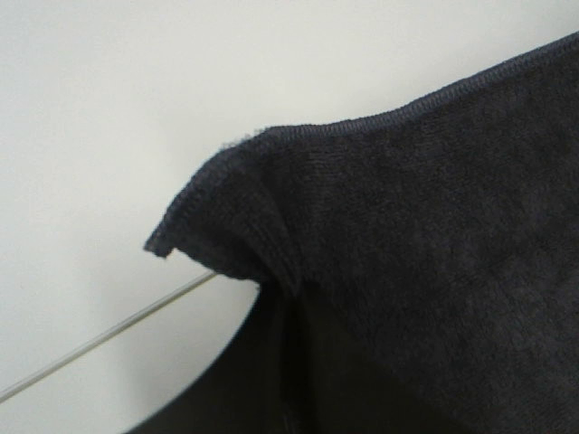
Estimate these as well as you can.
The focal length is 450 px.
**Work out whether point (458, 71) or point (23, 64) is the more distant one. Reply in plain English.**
It would be point (23, 64).

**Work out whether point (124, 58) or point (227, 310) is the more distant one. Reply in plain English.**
It would be point (124, 58).

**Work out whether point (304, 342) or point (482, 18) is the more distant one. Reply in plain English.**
It would be point (482, 18).

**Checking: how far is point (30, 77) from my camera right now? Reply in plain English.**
It's 12.7 inches away.

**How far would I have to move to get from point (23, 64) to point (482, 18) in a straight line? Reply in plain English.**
I'd say 12.8 inches.

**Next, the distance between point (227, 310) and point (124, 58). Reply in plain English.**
That's roughly 8.0 inches.

